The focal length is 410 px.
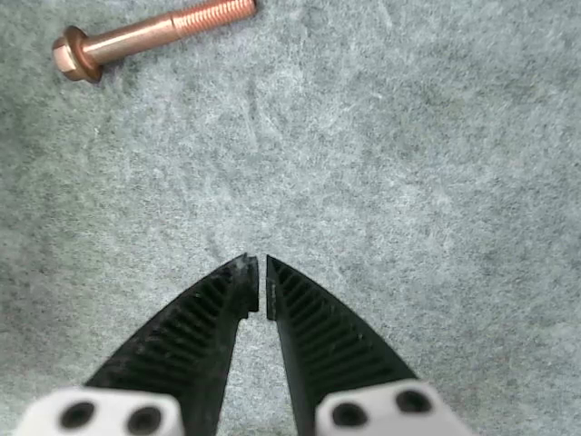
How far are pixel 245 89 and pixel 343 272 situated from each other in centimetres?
9.6

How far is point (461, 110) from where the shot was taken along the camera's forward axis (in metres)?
0.16

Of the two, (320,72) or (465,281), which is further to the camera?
(465,281)

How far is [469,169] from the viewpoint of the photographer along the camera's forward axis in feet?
0.57

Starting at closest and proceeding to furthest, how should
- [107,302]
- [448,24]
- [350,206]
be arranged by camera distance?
[448,24]
[350,206]
[107,302]

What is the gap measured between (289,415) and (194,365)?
0.18 m

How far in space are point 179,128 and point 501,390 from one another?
0.718ft

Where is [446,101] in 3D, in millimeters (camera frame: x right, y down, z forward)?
(63, -44, 163)

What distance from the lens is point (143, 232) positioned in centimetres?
19.3

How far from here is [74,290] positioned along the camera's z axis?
20.9 centimetres

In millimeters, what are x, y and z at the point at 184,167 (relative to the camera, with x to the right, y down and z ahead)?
(-43, -19, 178)

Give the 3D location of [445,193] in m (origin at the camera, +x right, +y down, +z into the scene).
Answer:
(0.070, -0.008, 0.179)

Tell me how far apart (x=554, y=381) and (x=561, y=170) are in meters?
0.12

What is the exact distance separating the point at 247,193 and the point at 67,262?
9.7 cm

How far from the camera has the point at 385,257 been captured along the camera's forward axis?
19.5 cm

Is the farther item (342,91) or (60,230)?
(60,230)

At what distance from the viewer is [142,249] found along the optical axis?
0.647ft

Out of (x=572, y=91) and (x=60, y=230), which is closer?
(x=572, y=91)

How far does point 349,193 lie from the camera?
18.1cm

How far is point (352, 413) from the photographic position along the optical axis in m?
0.08

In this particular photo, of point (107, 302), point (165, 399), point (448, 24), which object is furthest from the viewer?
point (107, 302)

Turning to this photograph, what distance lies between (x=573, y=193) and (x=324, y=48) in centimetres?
12.3

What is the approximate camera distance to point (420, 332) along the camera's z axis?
8.42 inches
